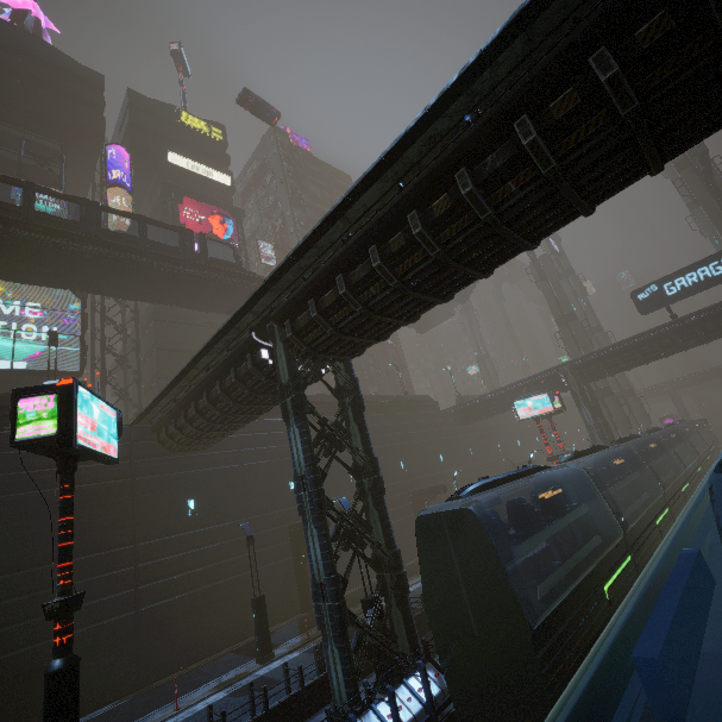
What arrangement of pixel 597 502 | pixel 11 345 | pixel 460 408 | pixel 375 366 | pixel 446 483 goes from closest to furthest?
1. pixel 597 502
2. pixel 11 345
3. pixel 446 483
4. pixel 460 408
5. pixel 375 366

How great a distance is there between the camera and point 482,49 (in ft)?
21.2

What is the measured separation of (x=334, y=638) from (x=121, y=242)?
1031 inches

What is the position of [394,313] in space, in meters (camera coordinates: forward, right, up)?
(11.03, 0.96, 1.39)

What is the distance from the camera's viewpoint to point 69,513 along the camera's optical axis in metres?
8.38

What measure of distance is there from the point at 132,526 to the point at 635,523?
22627 millimetres

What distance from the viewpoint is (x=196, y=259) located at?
28.0m

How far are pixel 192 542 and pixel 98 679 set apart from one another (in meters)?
6.01

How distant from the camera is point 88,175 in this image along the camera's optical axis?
43.2 meters

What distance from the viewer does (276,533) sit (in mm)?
23616

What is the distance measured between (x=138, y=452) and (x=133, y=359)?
2243 cm

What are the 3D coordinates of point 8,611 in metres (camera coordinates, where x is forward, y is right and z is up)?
(15.15, -13.96, -9.93)

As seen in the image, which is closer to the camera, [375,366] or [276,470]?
[276,470]

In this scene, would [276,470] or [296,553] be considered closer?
[296,553]

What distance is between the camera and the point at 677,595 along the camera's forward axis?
2.41m

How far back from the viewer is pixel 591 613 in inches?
396

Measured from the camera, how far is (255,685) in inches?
562

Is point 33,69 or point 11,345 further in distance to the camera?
point 33,69

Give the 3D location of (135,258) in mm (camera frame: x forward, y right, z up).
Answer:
(25447, -15162, 6885)

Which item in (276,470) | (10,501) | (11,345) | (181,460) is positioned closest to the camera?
(10,501)

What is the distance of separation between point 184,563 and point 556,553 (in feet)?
57.7

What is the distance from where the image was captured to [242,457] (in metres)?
24.1

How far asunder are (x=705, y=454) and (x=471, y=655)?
38.7 metres
